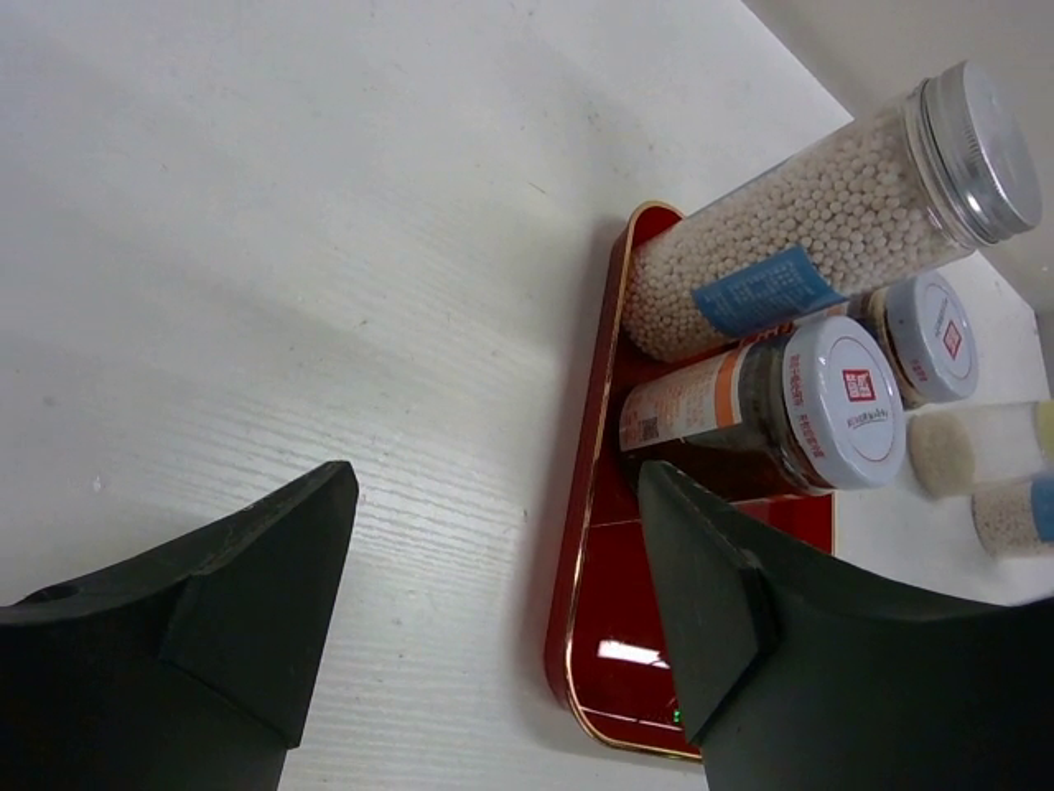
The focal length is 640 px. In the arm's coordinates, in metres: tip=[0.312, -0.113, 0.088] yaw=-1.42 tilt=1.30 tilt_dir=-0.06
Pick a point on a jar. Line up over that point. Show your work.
Jar: pixel (924, 182)
Where the gripper would land: (357, 520)
Gap right in the picture: about 0.114 m
Gap up in the picture: about 0.096 m
Picture right, in the arm's axes = (cos(yaw), sin(yaw)) = (cos(-1.42), sin(-1.42)) = (0.150, -0.989)
Picture up, in the arm's axes = (-sin(yaw), cos(yaw)) = (0.989, 0.150)
Move = gap right * picture right + gap up * picture up = 0.114 * (0.150, -0.989) + 0.096 * (0.989, 0.150) = (0.112, -0.098) m
Goal = tip + move = (0.312, -0.113) + (0.112, -0.098) = (0.424, -0.211) m
Distance to move = sqrt(0.112^2 + (-0.098)^2) = 0.149 m
Lined up already (within 0.02 m)? 0.149 >= 0.02, so no
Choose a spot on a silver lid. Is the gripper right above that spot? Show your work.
Silver lid: pixel (990, 180)
Where the gripper would land: (357, 520)
Gap right in the picture: about 0.121 m
Gap up in the picture: about 0.091 m
Picture right, in the arm's axes = (cos(yaw), sin(yaw)) = (cos(-1.42), sin(-1.42)) = (0.150, -0.989)
Picture up, in the arm's axes = (-sin(yaw), cos(yaw)) = (0.989, 0.150)
Move = gap right * picture right + gap up * picture up = 0.121 * (0.150, -0.989) + 0.091 * (0.989, 0.150) = (0.108, -0.106) m
Goal = tip + move = (0.312, -0.113) + (0.108, -0.106) = (0.420, -0.219) m
Distance to move = sqrt(0.108^2 + (-0.106)^2) = 0.151 m
Lined up (within 0.02 m)? 0.151 >= 0.02, so no
